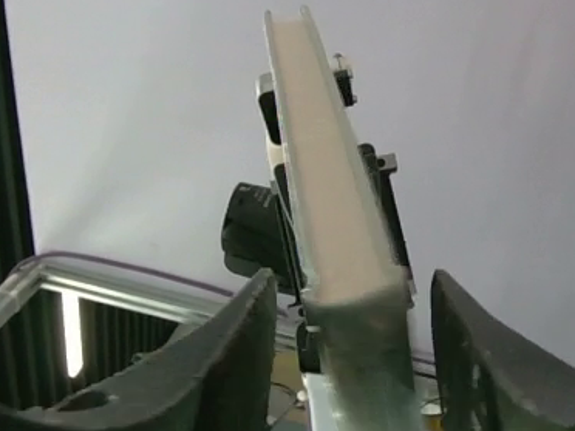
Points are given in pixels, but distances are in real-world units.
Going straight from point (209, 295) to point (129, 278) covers 12.8 cm.
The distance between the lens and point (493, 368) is 8.3 cm.
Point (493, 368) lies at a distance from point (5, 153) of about 294.2 cm.
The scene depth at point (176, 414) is 6.9 cm.
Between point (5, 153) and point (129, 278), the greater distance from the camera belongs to point (5, 153).
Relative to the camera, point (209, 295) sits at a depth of 95.6 cm.
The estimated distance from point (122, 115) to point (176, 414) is 79.3 cm.
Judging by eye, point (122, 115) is 82.0 cm from the camera.
